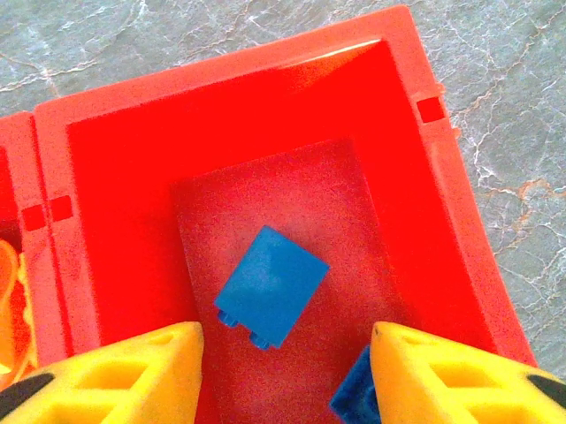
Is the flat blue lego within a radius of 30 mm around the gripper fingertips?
No
